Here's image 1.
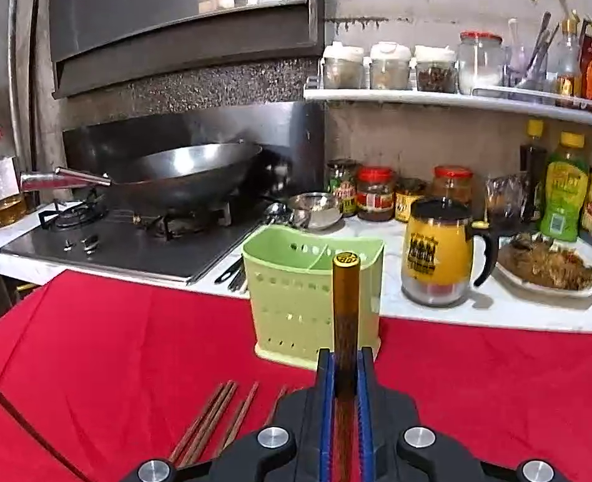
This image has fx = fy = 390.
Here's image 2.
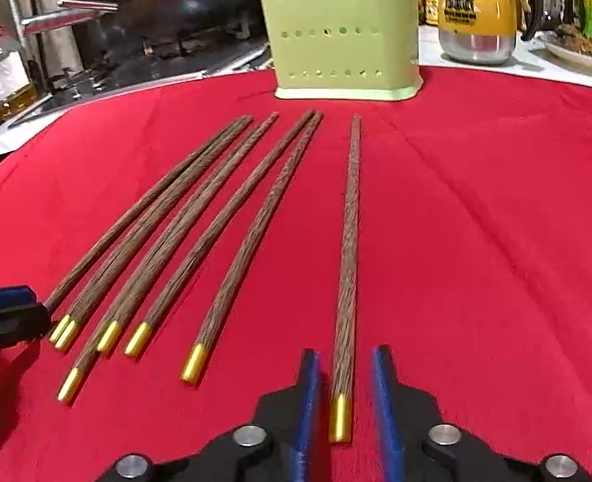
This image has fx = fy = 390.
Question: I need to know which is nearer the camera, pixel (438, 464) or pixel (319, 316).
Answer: Pixel (438, 464), by the look of it.

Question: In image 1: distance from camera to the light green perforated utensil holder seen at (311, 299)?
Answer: Roughly 14.9 inches.

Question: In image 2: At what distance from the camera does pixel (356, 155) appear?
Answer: Depth: 9.6 inches.

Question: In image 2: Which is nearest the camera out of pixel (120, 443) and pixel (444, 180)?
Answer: Pixel (120, 443) is nearer.

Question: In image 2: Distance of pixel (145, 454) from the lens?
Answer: Estimated at 4.6 inches.

